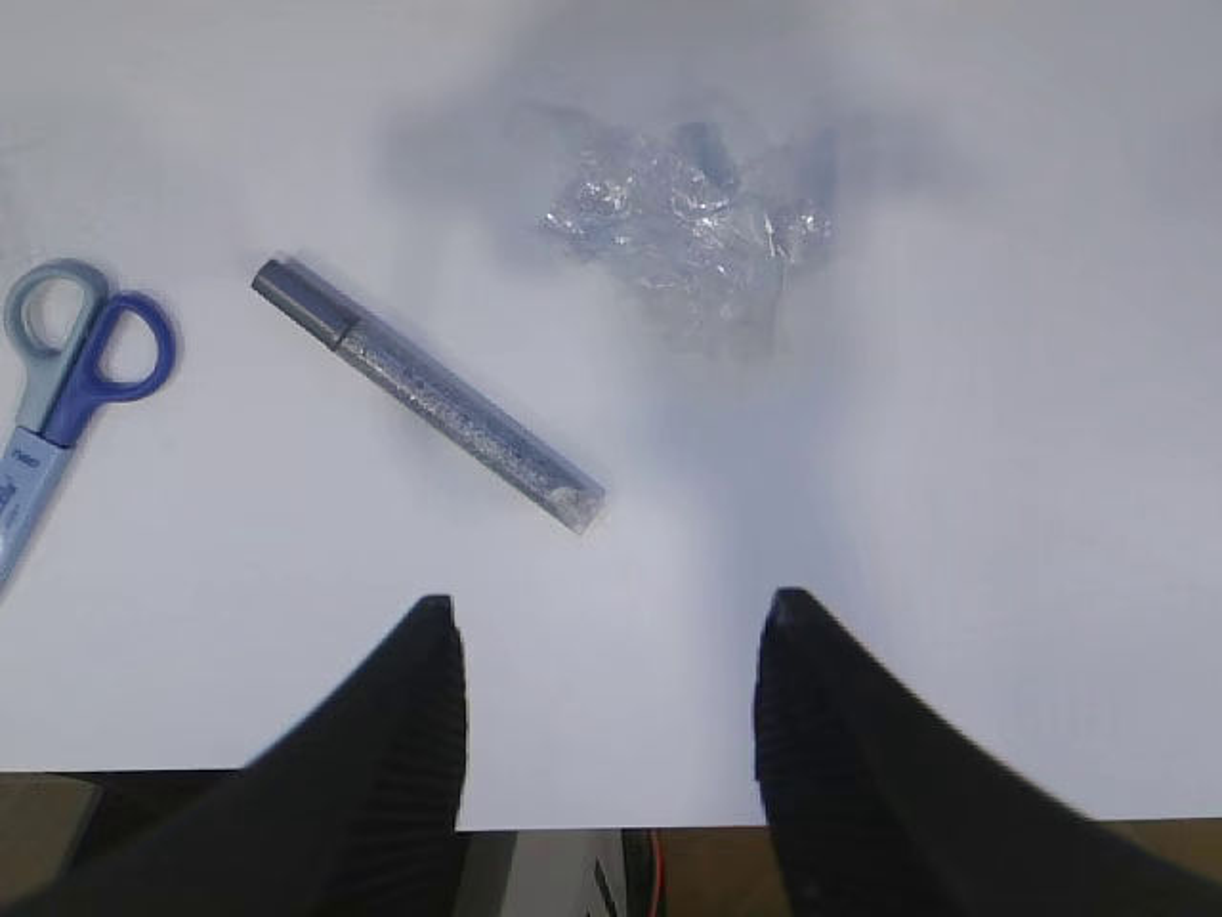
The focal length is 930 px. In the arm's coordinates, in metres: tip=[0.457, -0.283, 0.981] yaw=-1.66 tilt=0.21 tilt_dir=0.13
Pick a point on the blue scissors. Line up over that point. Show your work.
Blue scissors: at (69, 383)
Going straight down, the gripper lands at: (619, 371)
Offset right in the image: about -0.177 m
Offset up in the image: about -0.004 m
Image right, in the arm's axes = (cos(yaw), sin(yaw)) = (cos(-1.66), sin(-1.66)) = (-0.089, -0.996)
Image up, in the arm's axes = (-sin(yaw), cos(yaw)) = (0.996, -0.089)
Move = offset right * image right + offset up * image up = -0.177 * (-0.089, -0.996) + (-0.004) * (0.996, -0.089) = (0.012, 0.177) m
Target = tip + move = (0.457, -0.283) + (0.012, 0.177) = (0.469, -0.106) m
Length of the move = sqrt(0.012^2 + 0.177^2) = 0.177 m
Lined up before the move (within 0.02 m)? 0.177 >= 0.02, so no
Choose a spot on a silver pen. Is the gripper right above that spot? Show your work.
Silver pen: at (350, 333)
Going straight down, the gripper lands at: (619, 371)
Offset right in the image: about -0.085 m
Offset up in the image: about 0.014 m
Image right, in the arm's axes = (cos(yaw), sin(yaw)) = (cos(-1.66), sin(-1.66)) = (-0.089, -0.996)
Image up, in the arm's axes = (-sin(yaw), cos(yaw)) = (0.996, -0.089)
Move = offset right * image right + offset up * image up = -0.085 * (-0.089, -0.996) + 0.014 * (0.996, -0.089) = (0.022, 0.083) m
Target = tip + move = (0.457, -0.283) + (0.022, 0.083) = (0.479, -0.200) m
Length of the move = sqrt(0.022^2 + 0.083^2) = 0.086 m
Lined up (within 0.02 m)? 0.086 >= 0.02, so no
